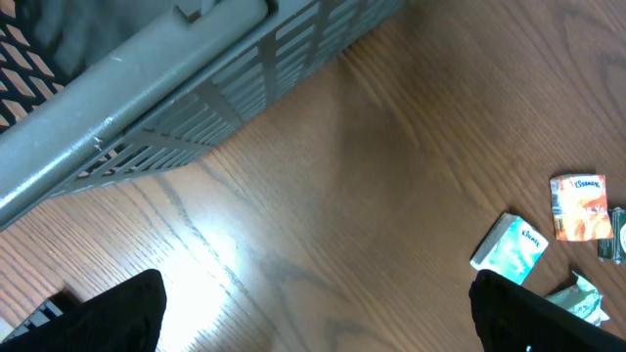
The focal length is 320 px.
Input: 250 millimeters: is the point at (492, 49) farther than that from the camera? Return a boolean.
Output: True
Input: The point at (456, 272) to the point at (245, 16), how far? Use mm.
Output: 376 millimeters.
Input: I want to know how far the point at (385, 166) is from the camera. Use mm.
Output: 366 millimeters.
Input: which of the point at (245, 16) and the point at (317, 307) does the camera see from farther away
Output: The point at (317, 307).
